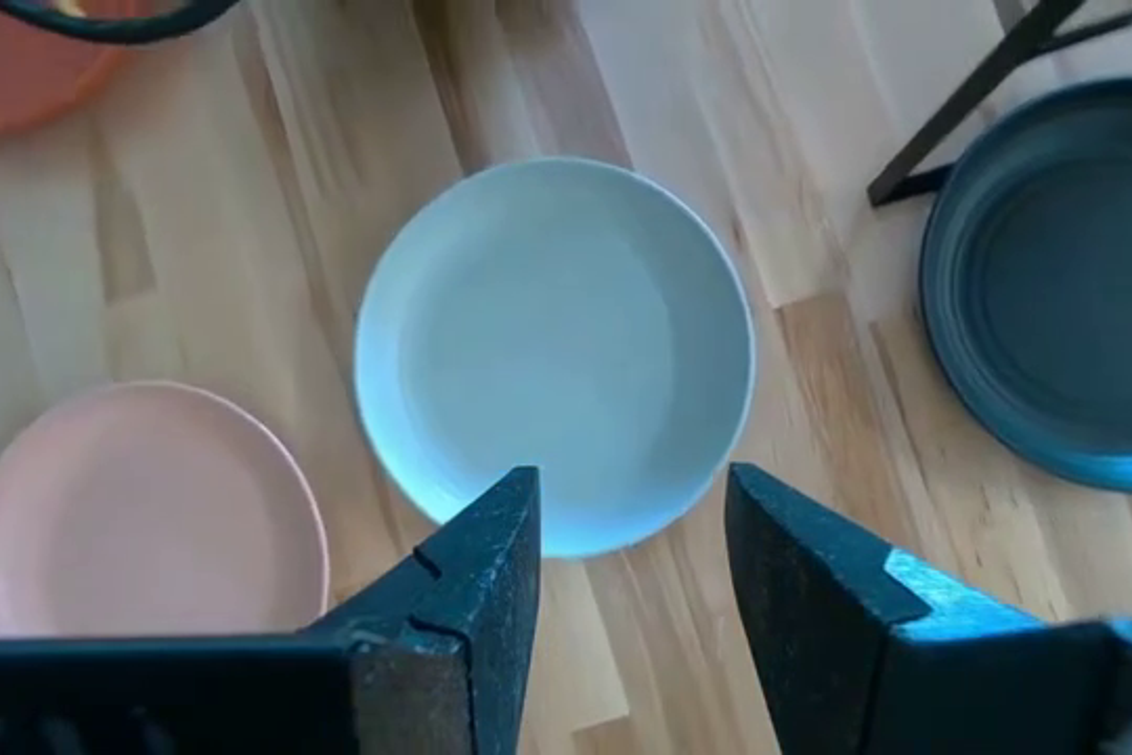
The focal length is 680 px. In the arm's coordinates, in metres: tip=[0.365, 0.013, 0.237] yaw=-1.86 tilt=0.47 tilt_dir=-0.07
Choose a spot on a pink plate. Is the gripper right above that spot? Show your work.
Pink plate: at (145, 527)
Spot straight below the gripper: (646, 463)
Error right in the picture ≈ -0.272 m
Error up in the picture ≈ -0.037 m
Picture right, in the arm's axes = (cos(yaw), sin(yaw)) = (cos(-1.86), sin(-1.86)) = (-0.285, -0.958)
Picture up, in the arm's axes = (-sin(yaw), cos(yaw)) = (0.958, -0.285)
Move = error right × picture right + error up × picture up = -0.272 × (-0.285, -0.958) + (-0.037) × (0.958, -0.285) = (0.042, 0.271) m
Goal = tip + move = (0.365, 0.013) + (0.042, 0.271) = (0.407, 0.284) m
Distance to move = √(0.042² + 0.271²) = 0.274 m
Lined up (within 0.02 m)? 0.274 ≥ 0.02, so no
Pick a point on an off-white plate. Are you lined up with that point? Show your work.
Off-white plate: at (554, 326)
Spot straight below the gripper: (646, 463)
Error right in the picture ≈ -0.047 m
Error up in the picture ≈ 0.071 m
Picture right, in the arm's axes = (cos(yaw), sin(yaw)) = (cos(-1.86), sin(-1.86)) = (-0.285, -0.958)
Picture up, in the arm's axes = (-sin(yaw), cos(yaw)) = (0.958, -0.285)
Move = error right × picture right + error up × picture up = -0.047 × (-0.285, -0.958) + 0.071 × (0.958, -0.285) = (0.081, 0.025) m
Goal = tip + move = (0.365, 0.013) + (0.081, 0.025) = (0.446, 0.038) m
Distance to move = √(0.081² + 0.025²) = 0.085 m
Lined up (within 0.02 m)? 0.085 ≥ 0.02, so no
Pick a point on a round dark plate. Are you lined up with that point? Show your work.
Round dark plate: at (1076, 254)
Spot straight below the gripper: (646, 463)
Error right in the picture ≈ 0.215 m
Error up in the picture ≈ 0.105 m
Picture right, in the arm's axes = (cos(yaw), sin(yaw)) = (cos(-1.86), sin(-1.86)) = (-0.285, -0.958)
Picture up, in the arm's axes = (-sin(yaw), cos(yaw)) = (0.958, -0.285)
Move = error right × picture right + error up × picture up = 0.215 × (-0.285, -0.958) + 0.105 × (0.958, -0.285) = (0.039, -0.236) m
Goal = tip + move = (0.365, 0.013) + (0.039, -0.236) = (0.404, -0.223) m
Distance to move = √(0.039² + (-0.236)²) = 0.239 m
Lined up (within 0.02 m)? 0.239 ≥ 0.02, so no
